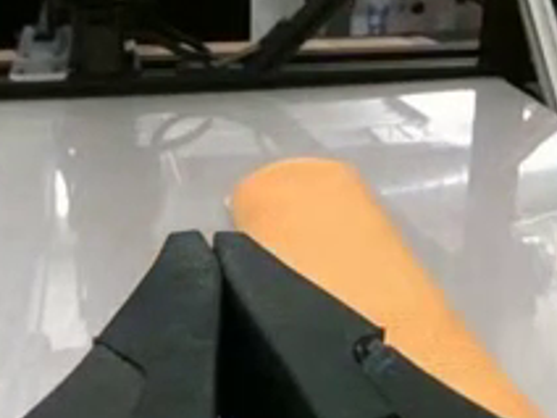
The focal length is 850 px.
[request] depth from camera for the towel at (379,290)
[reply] Its depth is about 41.2 cm.
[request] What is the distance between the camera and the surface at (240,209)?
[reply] Somewhere near 51.0 cm.
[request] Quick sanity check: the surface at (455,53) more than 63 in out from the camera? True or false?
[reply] False.
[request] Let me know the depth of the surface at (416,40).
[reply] Around 90.9 cm.
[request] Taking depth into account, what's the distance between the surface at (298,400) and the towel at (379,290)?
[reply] I get 34.4 cm.
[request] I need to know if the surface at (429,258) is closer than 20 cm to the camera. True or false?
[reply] False.
